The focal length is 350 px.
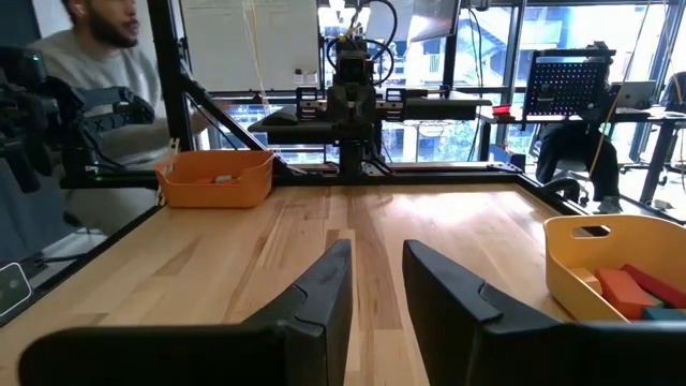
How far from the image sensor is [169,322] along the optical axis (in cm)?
35.4

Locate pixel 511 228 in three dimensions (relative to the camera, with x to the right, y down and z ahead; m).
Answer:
(0.258, 0.056, 0.559)

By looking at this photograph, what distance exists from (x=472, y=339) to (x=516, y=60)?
4018 mm

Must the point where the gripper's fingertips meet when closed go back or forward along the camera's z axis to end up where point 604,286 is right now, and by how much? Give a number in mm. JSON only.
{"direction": "forward", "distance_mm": 239}

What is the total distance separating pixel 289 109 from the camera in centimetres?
124.8

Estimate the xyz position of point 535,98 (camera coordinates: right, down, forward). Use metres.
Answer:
(1.153, -0.600, 2.174)

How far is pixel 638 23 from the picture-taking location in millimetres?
3288

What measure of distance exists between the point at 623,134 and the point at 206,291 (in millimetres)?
4194

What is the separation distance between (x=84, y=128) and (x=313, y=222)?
1.770 feet

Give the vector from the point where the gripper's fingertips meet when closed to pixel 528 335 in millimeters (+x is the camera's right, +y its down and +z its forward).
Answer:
(12, -1, -65)

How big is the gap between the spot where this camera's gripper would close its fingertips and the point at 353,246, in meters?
0.40

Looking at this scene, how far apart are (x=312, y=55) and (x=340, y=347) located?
3.22 meters

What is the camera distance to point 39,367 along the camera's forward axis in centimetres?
3.7

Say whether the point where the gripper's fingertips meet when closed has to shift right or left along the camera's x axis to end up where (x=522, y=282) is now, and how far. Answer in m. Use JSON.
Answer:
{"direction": "right", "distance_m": 0.195}

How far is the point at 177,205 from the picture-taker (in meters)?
0.64

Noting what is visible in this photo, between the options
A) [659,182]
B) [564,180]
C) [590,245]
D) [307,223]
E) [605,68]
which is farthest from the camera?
[659,182]

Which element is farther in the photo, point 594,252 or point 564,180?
point 564,180

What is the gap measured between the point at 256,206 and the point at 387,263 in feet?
0.99

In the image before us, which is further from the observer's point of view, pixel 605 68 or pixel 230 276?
pixel 605 68

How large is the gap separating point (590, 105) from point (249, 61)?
2.61 m

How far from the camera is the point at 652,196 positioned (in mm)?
2851

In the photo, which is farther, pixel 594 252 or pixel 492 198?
pixel 492 198

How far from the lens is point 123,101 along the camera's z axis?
77.5cm

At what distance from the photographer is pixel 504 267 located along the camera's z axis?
17.67 inches

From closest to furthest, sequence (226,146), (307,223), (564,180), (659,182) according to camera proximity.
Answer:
(307,223) < (564,180) < (226,146) < (659,182)

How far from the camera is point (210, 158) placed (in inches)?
28.16

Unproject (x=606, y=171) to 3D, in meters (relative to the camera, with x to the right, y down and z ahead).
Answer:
(1.894, -0.171, 2.575)
